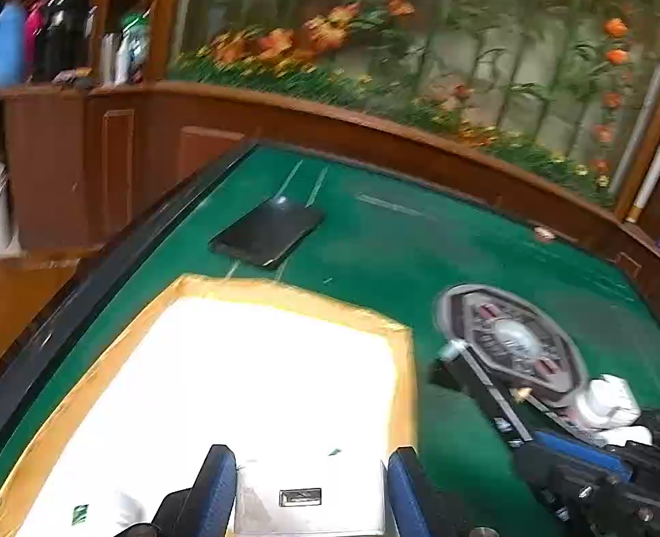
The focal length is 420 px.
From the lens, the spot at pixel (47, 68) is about 116.6 centimeters away.
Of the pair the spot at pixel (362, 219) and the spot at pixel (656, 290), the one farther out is the spot at pixel (656, 290).
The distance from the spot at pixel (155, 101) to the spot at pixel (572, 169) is 149.7 centimeters.
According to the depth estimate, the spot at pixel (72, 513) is 15.2 centimeters from the camera.
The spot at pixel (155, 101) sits 131.0 centimeters from the camera.
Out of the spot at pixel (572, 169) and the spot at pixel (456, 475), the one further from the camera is the spot at pixel (572, 169).
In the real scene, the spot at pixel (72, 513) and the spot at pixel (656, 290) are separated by 180.1 centimeters, point to point.
